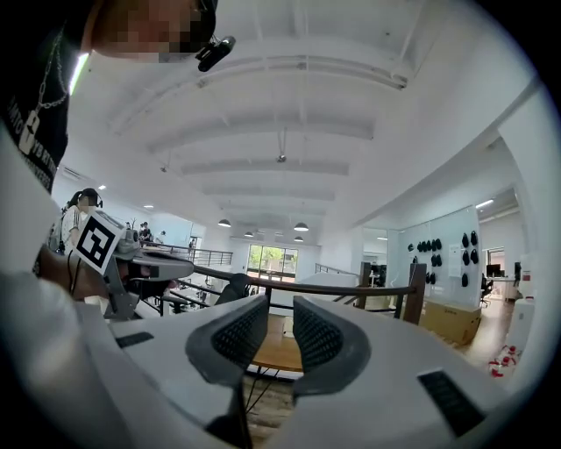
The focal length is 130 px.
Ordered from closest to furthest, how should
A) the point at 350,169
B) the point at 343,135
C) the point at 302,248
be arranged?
the point at 343,135
the point at 350,169
the point at 302,248

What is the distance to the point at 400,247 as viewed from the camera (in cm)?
316.1

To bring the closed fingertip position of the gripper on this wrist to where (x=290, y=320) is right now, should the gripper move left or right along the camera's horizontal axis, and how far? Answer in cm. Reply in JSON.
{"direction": "right", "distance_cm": 8.5}

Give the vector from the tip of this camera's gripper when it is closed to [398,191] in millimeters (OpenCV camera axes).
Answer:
(1535, -538, 1237)

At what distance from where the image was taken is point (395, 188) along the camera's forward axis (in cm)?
139.7

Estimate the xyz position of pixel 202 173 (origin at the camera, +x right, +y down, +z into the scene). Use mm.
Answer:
(-2552, -1831, 3784)

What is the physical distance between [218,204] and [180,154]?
114.85 inches

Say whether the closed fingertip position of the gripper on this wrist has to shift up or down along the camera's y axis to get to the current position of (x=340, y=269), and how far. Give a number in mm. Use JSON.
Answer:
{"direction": "down", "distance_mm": 1246}

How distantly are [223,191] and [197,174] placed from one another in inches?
50.53

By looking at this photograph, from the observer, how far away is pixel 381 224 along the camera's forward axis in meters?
3.393

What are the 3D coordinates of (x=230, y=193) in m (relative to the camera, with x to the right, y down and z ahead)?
(-1.962, -1.403, 4.920)

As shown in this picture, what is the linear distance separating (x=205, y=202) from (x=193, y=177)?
4.127ft

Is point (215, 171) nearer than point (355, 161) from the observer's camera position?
No

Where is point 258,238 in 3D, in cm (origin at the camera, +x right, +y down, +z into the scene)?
(-100.6, 41.3, 600.0)

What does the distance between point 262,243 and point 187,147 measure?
15.070ft

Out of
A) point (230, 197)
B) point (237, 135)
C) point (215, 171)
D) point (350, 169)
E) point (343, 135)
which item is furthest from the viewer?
point (230, 197)

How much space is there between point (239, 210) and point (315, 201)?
10.892ft

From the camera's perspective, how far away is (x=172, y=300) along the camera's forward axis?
87.9 cm

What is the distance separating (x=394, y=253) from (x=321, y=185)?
315.2cm

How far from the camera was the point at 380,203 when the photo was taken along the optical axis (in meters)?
1.771

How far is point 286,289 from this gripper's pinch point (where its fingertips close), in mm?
1135

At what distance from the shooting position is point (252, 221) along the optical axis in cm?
625.3

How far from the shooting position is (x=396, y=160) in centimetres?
132.1

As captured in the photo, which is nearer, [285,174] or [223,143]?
[223,143]

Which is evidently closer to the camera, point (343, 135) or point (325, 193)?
point (343, 135)

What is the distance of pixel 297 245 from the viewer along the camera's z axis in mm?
5960

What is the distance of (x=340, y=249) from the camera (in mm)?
4150
